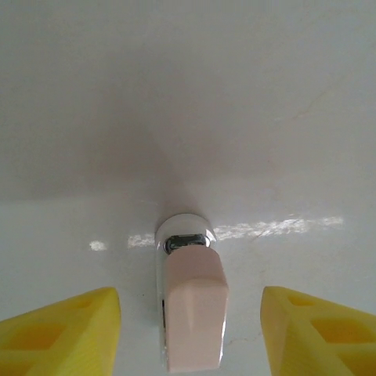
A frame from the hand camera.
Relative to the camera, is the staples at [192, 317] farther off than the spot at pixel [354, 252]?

no

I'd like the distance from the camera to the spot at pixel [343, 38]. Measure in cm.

about 12 centimetres

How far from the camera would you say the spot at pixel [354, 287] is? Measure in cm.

about 16 centimetres

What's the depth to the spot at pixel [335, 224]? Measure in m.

about 0.15 metres

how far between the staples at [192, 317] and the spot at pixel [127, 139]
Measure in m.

about 0.07 metres

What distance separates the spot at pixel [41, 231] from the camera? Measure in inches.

about 5 inches

